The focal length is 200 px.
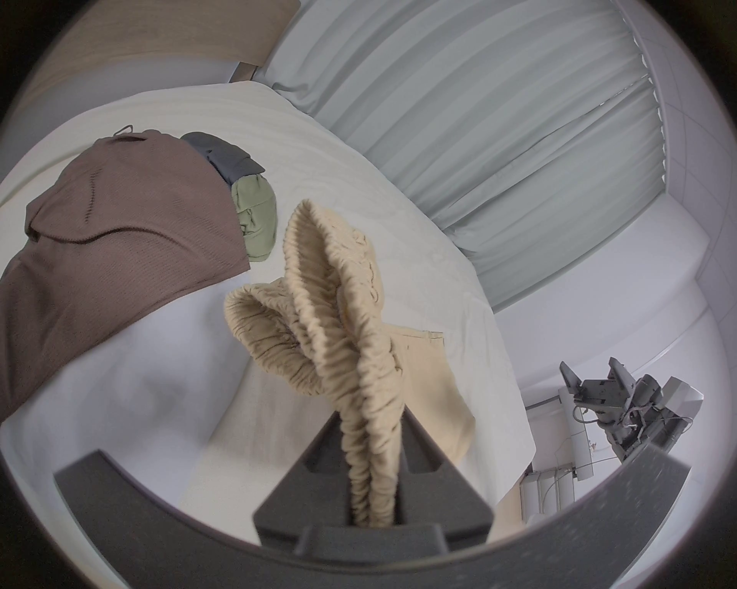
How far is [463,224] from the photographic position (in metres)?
1.335

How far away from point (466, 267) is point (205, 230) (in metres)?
1.441

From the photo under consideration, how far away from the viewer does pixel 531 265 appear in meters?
1.498

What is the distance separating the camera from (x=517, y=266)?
1529 millimetres

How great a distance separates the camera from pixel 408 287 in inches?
19.52

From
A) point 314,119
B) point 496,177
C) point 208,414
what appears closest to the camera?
point 208,414

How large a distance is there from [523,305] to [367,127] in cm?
212.6

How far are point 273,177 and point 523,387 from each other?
284.3 centimetres

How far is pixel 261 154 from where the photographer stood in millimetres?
356

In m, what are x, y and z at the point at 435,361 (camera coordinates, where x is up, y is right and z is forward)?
(-0.134, 0.137, 0.383)

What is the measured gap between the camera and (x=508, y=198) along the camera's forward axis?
109.8cm

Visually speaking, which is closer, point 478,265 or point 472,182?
point 472,182

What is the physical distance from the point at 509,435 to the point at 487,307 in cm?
83.1

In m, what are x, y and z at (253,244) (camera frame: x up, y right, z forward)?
(0.066, -0.149, 0.234)

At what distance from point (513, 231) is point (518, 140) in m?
0.672

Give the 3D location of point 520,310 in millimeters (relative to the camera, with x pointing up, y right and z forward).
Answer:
(-164, 1600, 1779)

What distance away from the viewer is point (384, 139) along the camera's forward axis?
36.58 inches

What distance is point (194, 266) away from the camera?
143 mm

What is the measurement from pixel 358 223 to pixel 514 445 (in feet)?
3.050

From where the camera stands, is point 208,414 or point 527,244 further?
point 527,244

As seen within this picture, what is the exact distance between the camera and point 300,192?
387 millimetres

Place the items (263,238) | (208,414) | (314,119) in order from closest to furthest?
(208,414) → (263,238) → (314,119)

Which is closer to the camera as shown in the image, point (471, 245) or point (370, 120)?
point (370, 120)
